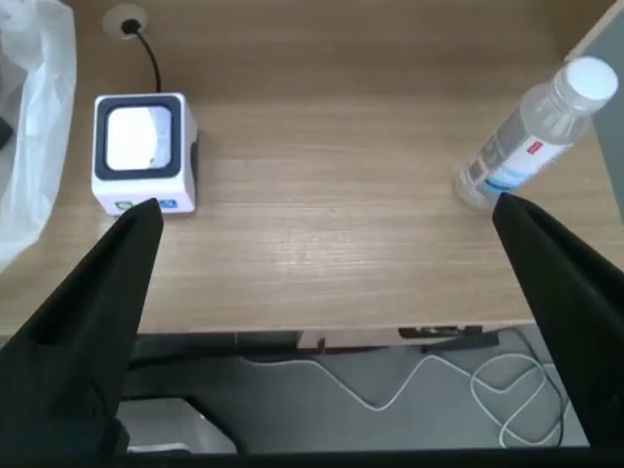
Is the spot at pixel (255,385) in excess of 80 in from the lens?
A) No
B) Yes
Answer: A)
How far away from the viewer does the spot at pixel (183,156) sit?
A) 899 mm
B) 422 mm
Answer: B)
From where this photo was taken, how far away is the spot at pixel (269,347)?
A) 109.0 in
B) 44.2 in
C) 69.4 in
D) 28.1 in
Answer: B)
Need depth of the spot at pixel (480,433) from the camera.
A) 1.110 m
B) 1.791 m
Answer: A)
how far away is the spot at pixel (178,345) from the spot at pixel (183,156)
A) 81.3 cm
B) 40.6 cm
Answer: A)
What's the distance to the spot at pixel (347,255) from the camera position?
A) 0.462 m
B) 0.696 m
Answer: A)
